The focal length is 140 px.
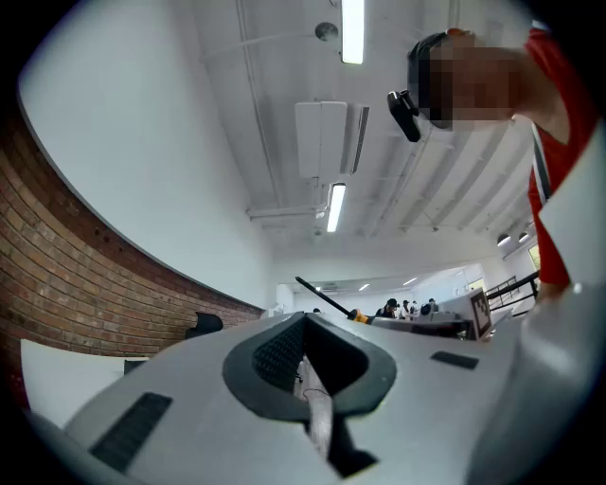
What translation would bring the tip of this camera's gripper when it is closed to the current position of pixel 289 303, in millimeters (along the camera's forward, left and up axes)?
(4569, 503, -2048)

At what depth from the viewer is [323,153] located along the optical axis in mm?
1556

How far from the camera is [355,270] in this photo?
3772 mm

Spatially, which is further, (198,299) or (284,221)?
(284,221)

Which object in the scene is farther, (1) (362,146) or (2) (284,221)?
(2) (284,221)

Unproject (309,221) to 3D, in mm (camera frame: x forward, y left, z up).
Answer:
(3189, -122, 479)

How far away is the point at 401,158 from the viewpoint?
2125 mm

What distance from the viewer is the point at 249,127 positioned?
1511 millimetres

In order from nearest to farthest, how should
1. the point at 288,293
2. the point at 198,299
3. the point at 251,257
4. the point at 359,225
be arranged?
the point at 198,299 → the point at 251,257 → the point at 359,225 → the point at 288,293

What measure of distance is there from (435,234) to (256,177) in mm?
5839

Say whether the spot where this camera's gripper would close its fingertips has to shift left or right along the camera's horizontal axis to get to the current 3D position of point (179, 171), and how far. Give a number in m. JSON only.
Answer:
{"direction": "left", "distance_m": 1.048}

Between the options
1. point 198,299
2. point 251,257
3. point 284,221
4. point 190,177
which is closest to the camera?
point 190,177

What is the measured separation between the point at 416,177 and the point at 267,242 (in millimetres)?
3802

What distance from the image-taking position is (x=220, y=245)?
1585mm

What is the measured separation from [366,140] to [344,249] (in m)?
2.832

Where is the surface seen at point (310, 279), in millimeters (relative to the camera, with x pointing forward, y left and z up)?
(3764, -171, -1007)

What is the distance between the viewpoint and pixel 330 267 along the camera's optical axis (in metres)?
3.864

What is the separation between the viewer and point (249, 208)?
248.4cm

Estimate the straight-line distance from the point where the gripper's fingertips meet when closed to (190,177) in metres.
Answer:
1.549

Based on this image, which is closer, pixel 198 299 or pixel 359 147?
pixel 198 299

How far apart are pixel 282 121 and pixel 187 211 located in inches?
66.62

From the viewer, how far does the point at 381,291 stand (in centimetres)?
475.6

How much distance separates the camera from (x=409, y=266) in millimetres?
3650

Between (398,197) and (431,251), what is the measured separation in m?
2.628

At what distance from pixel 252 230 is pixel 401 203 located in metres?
3.523

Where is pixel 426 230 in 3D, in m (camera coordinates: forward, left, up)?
(3.953, -4.130, 0.397)

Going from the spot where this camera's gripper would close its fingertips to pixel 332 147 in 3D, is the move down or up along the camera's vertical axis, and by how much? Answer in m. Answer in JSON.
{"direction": "up", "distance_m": 1.168}
